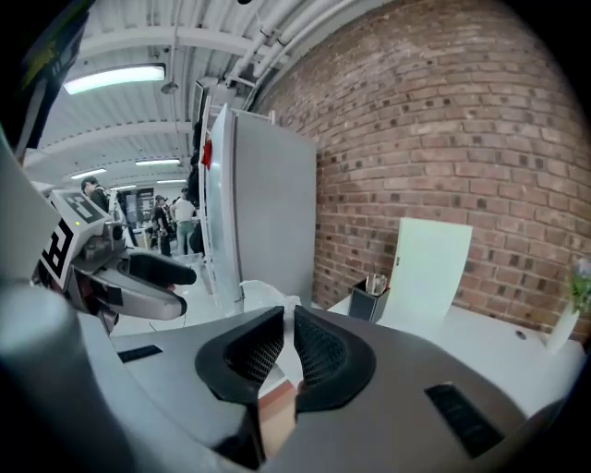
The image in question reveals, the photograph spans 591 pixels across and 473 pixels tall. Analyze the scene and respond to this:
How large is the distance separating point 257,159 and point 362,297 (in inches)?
25.17

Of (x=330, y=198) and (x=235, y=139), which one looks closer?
(x=235, y=139)

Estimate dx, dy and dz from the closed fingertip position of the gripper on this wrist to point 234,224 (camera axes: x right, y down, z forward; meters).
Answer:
(-0.234, -0.102, 0.422)

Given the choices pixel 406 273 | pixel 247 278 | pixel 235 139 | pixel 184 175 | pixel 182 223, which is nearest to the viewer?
pixel 406 273

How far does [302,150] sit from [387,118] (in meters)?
0.453

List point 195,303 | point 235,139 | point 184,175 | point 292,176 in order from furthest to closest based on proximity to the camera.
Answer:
point 184,175 > point 195,303 > point 292,176 > point 235,139

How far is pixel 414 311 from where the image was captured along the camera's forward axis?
0.381m

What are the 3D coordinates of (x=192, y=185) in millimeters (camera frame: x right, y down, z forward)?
(-714, -358, 818)

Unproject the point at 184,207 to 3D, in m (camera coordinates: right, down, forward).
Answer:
(-2.071, -0.544, 2.194)

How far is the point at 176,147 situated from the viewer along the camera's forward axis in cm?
246.2

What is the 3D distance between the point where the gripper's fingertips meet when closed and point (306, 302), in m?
0.905

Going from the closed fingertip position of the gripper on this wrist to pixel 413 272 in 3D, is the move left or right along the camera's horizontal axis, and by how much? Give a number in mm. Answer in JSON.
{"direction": "right", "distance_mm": 424}

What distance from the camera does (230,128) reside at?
1.427 ft

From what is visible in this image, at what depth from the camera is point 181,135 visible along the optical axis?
2108mm

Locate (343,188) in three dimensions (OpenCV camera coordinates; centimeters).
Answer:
(27.0, -26.2, 72.5)

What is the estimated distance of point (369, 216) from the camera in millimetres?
636

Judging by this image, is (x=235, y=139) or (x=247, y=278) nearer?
(x=235, y=139)

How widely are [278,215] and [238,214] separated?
19.3cm

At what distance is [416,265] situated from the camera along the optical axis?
39.1 centimetres

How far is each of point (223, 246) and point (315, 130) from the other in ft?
2.946

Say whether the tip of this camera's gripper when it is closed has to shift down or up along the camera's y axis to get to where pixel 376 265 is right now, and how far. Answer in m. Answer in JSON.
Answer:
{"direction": "down", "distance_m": 0.093}

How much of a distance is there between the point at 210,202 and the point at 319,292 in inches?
36.71

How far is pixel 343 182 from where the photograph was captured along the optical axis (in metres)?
0.717

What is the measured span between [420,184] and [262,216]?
68.2 cm

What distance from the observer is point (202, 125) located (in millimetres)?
724

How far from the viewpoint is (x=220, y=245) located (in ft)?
1.981

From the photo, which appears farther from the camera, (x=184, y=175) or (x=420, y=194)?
(x=184, y=175)
